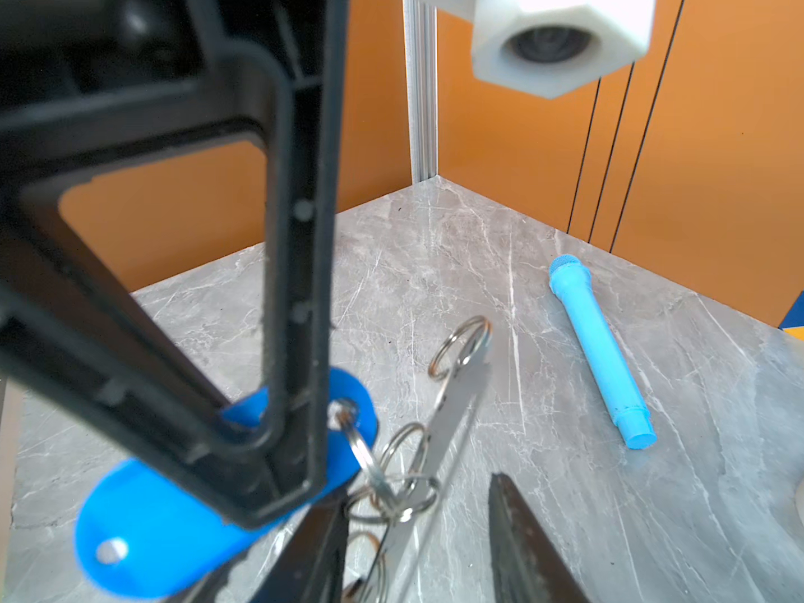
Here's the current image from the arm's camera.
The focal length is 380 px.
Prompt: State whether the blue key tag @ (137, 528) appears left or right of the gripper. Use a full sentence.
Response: Measured against the claw, the blue key tag @ (137, 528) lies left.

